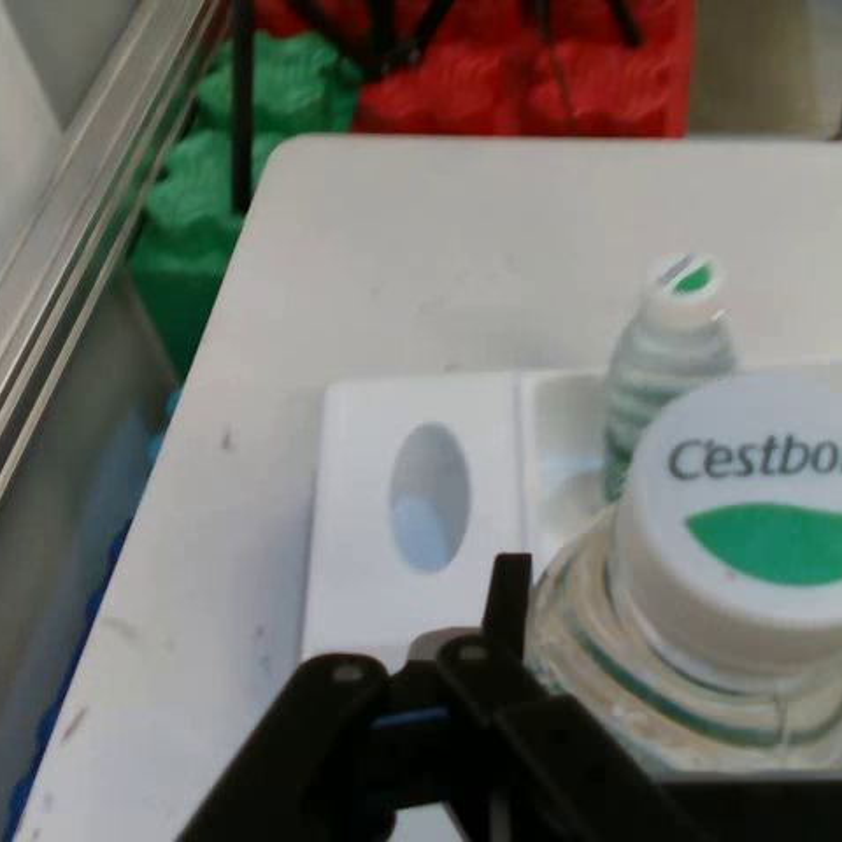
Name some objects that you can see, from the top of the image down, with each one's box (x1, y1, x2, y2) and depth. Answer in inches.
green plastic block: [198, 33, 361, 135], 38.3 in
red plastic block: [524, 42, 672, 137], 35.9 in
red plastic block: [356, 42, 519, 135], 36.9 in
green plastic block: [130, 130, 282, 375], 35.6 in

